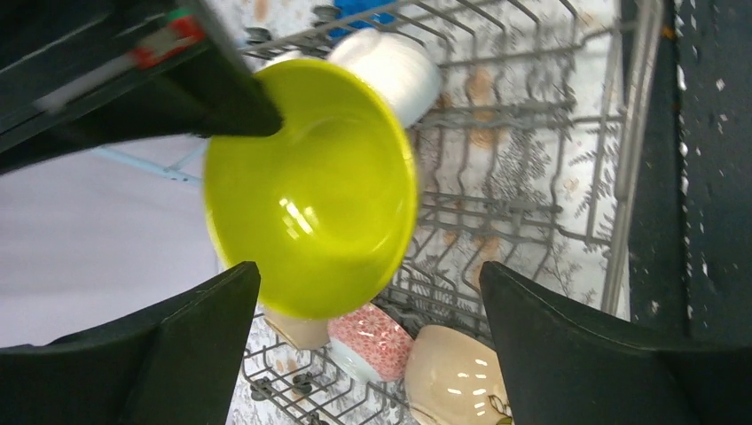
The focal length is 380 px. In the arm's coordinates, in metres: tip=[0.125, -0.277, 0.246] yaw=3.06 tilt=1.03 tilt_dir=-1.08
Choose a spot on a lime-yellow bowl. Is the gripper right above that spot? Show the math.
Lime-yellow bowl: pixel (311, 188)
Spot straight below the gripper: (390, 260)
Error right in the image ~ -0.070 m
Error up in the image ~ 0.030 m
Image right, in the arm's axes = (cos(yaw), sin(yaw)) = (cos(3.06), sin(3.06)) = (-0.997, 0.082)
Image up, in the arm's axes = (-sin(yaw), cos(yaw)) = (-0.082, -0.997)
Move = error right * image right + error up * image up = -0.070 * (-0.997, 0.082) + 0.030 * (-0.082, -0.997) = (0.067, -0.036) m
Goal = tip + move = (0.125, -0.277) + (0.067, -0.036) = (0.192, -0.313) m
Distance to move = sqrt(0.067**2 + (-0.036)**2) = 0.076 m
Lined up (within 0.02 m)? 0.076 >= 0.02, so no
